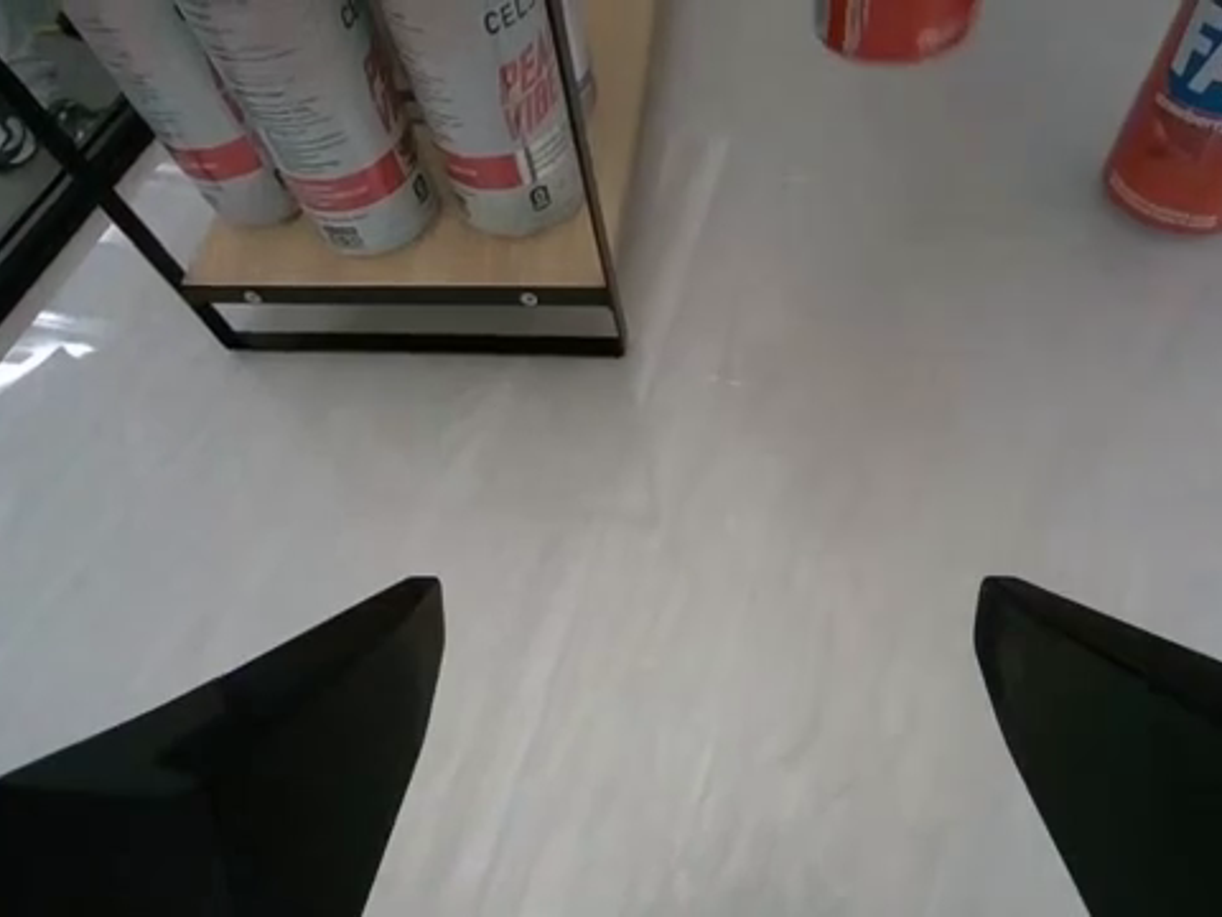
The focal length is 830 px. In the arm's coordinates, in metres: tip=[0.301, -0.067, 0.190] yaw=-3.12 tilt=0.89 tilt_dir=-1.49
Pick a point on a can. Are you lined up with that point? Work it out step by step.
Can: pixel (299, 54)
Going straight down, the gripper lands at: (705, 821)
Offset right in the picture: about -0.123 m
Offset up in the picture: about 0.218 m
Picture right, in the arm's axes = (cos(yaw), sin(yaw)) = (cos(-3.12), sin(-3.12)) = (-1.000, -0.022)
Picture up, in the arm's axes = (-sin(yaw), cos(yaw)) = (0.022, -1.000)
Move = offset right * picture right + offset up * picture up = -0.123 * (-1.000, -0.022) + 0.218 * (0.022, -1.000) = (0.128, -0.215) m
Goal = tip + move = (0.301, -0.067) + (0.128, -0.215) = (0.429, -0.282) m
Length of the move = sqrt(0.128^2 + (-0.215)^2) = 0.250 m
Lined up (within 0.02 m)? 0.250 >= 0.02, so no
